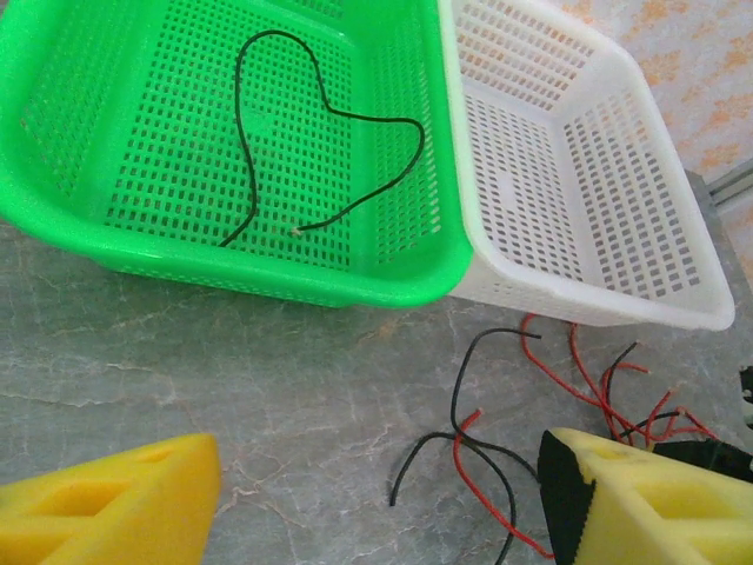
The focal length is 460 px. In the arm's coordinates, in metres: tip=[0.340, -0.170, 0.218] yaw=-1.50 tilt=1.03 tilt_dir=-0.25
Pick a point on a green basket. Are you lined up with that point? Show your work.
Green basket: at (124, 171)
Spot straight below the gripper: (209, 506)
Gap right in the picture ≈ -0.091 m
Gap up in the picture ≈ 0.204 m
Picture right, in the arm's axes = (cos(yaw), sin(yaw)) = (cos(-1.50), sin(-1.50)) = (0.071, -0.997)
Picture up, in the arm's axes = (-sin(yaw), cos(yaw)) = (0.997, 0.071)
Move = gap right * picture right + gap up * picture up = -0.091 * (0.071, -0.997) + 0.204 * (0.997, 0.071) = (0.197, 0.105) m
New position = tip + move = (0.340, -0.170) + (0.197, 0.105) = (0.537, -0.065) m
Length of the move = sqrt(0.197^2 + 0.105^2) = 0.223 m
Lined up (within 0.02 m)? 0.223 >= 0.02, so no
